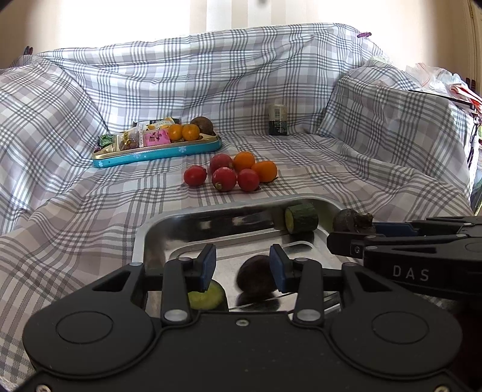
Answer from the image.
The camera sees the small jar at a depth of sixty-two centimetres.
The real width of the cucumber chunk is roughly four centimetres.
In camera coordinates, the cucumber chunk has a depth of twenty-six centimetres.
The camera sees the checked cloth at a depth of thirty centimetres.
